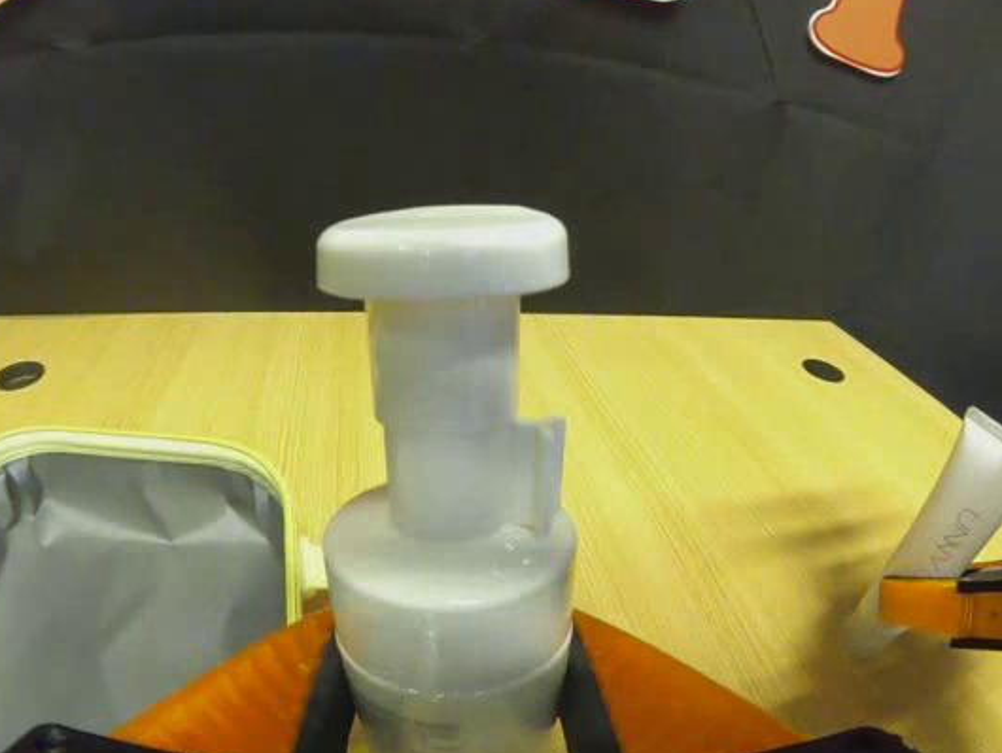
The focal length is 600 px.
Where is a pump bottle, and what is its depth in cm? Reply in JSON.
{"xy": [449, 564], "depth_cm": 9.5}
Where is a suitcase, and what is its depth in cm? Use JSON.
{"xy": [6, 585], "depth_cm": 28.5}
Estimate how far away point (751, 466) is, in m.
0.50
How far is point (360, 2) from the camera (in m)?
0.42
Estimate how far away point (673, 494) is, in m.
0.46
